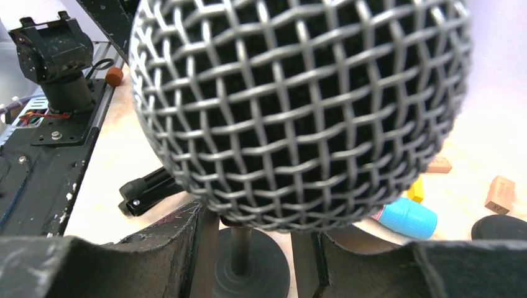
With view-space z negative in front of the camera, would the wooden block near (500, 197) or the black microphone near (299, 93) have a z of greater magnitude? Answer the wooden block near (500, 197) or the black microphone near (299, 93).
the wooden block
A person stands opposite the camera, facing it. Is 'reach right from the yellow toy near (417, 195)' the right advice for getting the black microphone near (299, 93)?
yes
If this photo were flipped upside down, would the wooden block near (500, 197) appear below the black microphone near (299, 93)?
no
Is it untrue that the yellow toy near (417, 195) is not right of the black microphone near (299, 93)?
yes
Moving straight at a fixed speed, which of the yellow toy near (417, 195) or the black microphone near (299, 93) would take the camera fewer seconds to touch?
the black microphone
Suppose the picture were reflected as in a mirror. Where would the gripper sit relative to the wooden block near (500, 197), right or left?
right
